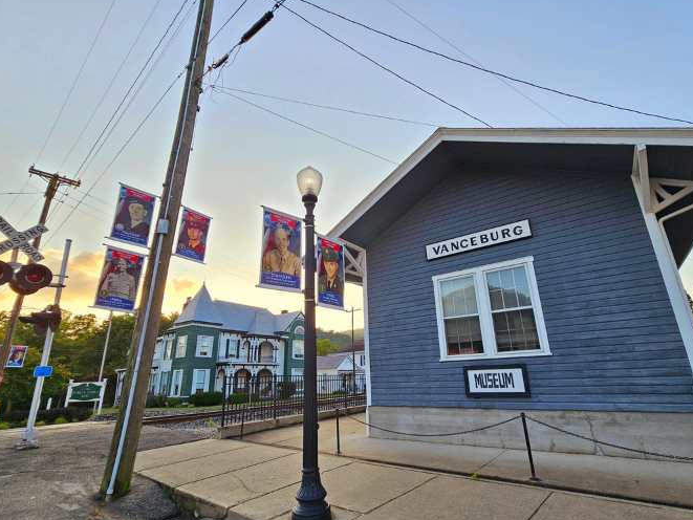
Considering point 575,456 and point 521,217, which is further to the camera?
point 521,217

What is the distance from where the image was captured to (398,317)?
9.34 m

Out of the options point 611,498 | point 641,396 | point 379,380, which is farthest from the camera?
point 379,380

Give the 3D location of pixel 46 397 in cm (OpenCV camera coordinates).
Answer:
(-2750, 1277, 3319)

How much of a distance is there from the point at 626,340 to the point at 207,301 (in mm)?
37137

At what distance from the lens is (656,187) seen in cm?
653

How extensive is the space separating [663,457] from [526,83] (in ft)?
25.7

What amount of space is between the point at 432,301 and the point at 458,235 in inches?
72.0

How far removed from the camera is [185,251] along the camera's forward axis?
25.5ft

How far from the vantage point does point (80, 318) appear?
50506mm

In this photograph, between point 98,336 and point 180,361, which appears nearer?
point 180,361

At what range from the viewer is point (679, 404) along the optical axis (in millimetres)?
5604

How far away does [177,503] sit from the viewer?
547cm

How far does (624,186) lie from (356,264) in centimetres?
660

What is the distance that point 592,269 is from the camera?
681 centimetres

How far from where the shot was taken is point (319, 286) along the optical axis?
9114mm

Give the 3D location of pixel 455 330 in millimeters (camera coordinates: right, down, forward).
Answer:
(2709, 1753, 8361)

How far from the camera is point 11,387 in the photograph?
27410 mm

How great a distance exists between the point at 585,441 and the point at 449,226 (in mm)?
5432

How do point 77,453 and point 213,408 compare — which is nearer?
point 77,453

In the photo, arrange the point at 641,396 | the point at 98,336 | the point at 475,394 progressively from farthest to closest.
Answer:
1. the point at 98,336
2. the point at 475,394
3. the point at 641,396

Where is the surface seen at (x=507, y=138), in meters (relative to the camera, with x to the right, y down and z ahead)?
(3.61, -2.68, 7.57)

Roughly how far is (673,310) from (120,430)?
383 inches
